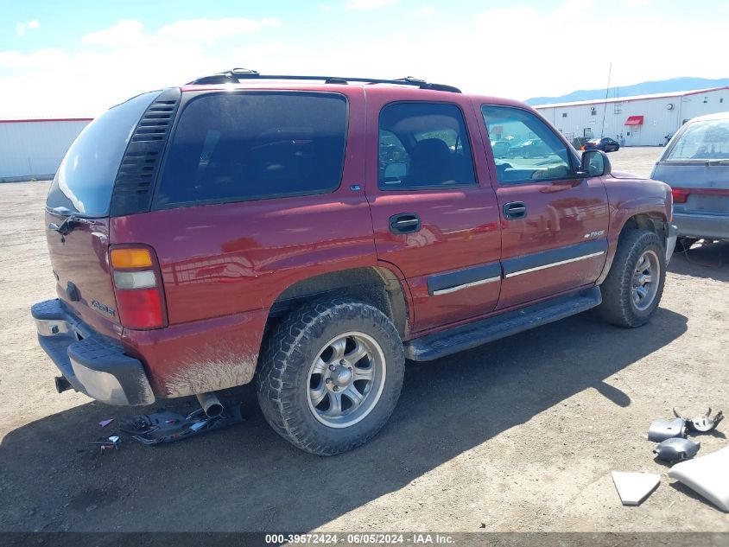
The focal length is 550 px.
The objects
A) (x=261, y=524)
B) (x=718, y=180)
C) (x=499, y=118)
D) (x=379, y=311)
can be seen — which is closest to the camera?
(x=261, y=524)

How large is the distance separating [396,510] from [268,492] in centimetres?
68

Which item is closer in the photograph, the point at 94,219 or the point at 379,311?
the point at 94,219

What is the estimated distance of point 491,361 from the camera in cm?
436

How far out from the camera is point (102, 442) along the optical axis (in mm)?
3301

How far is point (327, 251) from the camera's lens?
9.54 feet

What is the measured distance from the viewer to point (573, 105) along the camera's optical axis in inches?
2059

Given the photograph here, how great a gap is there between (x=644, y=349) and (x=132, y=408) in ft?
13.0

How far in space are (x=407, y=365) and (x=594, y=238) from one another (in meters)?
1.80

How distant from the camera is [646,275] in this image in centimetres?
502

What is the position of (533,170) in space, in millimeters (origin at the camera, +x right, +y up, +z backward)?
(1247, 759, -4044)

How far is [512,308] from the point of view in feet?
13.1

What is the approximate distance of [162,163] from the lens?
257 centimetres

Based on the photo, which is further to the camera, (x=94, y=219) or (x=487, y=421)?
(x=487, y=421)

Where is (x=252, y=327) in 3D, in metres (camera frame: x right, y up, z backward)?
(-0.56, -0.27, -2.75)

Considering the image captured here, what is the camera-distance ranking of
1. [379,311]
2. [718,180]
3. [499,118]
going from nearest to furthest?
[379,311] → [499,118] → [718,180]

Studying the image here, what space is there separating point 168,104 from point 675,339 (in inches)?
170

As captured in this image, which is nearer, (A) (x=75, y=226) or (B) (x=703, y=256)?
(A) (x=75, y=226)

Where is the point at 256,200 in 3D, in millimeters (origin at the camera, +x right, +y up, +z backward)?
(-544, 367, -2765)

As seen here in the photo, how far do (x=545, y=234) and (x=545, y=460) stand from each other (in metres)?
1.65

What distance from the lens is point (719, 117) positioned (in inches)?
277

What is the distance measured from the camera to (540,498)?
8.81ft

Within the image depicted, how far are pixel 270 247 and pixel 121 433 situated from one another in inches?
67.6
